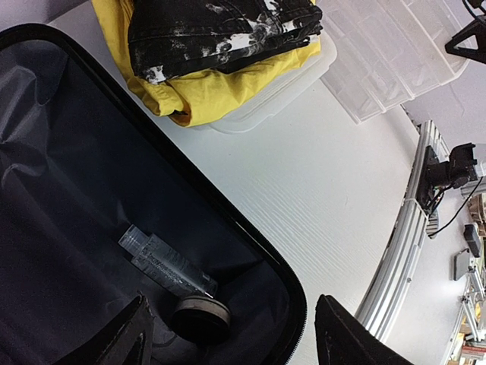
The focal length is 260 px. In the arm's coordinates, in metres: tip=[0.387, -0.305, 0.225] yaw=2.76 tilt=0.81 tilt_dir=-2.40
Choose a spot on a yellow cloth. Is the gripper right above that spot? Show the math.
Yellow cloth: pixel (206, 94)
Where the gripper would land: (164, 270)
Error right in the image ≈ 0.012 m
Error up in the image ≈ 0.150 m
Image right, in the arm's axes = (cos(yaw), sin(yaw)) = (cos(2.76), sin(2.76)) = (-0.928, 0.372)
Image up, in the arm's axes = (-sin(yaw), cos(yaw)) = (-0.372, -0.928)
Move = error right × image right + error up × image up = 0.012 × (-0.928, 0.372) + 0.150 × (-0.372, -0.928) = (-0.067, -0.135) m
Target = tip + move = (0.387, -0.305) + (-0.067, -0.135) = (0.320, -0.440) m
Length of the move = √((-0.067)² + (-0.135)²) = 0.151 m
Lined up (within 0.02 m)? 0.151 ≥ 0.02, so no
